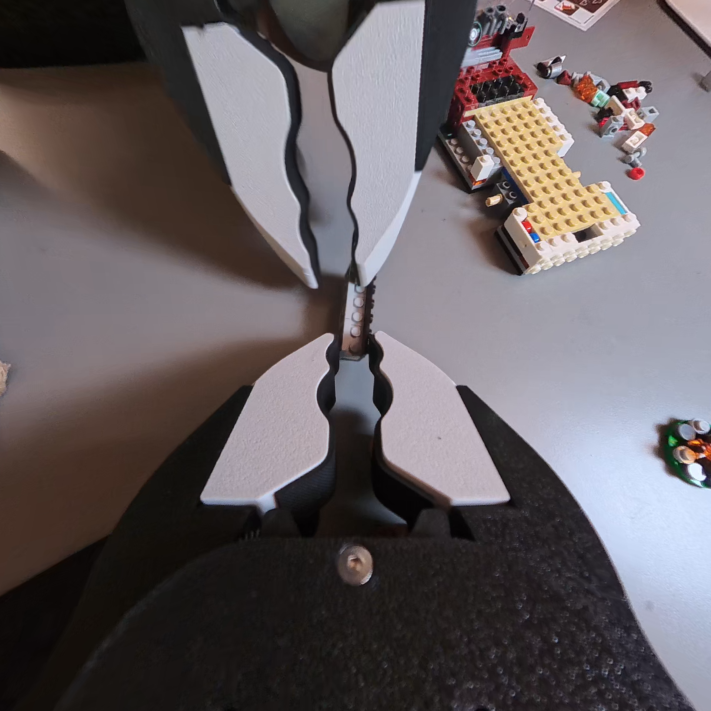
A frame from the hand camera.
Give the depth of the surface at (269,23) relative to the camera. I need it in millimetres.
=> It's 106 millimetres away.
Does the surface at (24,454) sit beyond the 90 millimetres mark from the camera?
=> Yep.
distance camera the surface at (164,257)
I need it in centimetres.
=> The surface at (164,257) sits about 17.2 centimetres away.
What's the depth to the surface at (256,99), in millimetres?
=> 94 millimetres.
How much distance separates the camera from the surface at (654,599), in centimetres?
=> Somewhere near 12.9 centimetres.
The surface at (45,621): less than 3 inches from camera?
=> Nope.
